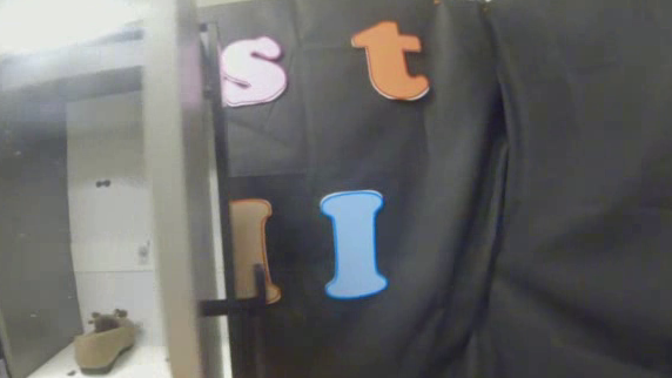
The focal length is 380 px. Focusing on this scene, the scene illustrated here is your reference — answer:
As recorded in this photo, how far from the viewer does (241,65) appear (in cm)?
27.8

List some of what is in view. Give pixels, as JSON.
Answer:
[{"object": "white shelf", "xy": [116, 377]}]

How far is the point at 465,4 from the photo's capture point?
0.295 m

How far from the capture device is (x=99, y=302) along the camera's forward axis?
0.158 meters

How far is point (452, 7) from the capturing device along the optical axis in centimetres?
29.3

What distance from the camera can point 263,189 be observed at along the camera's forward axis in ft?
0.922
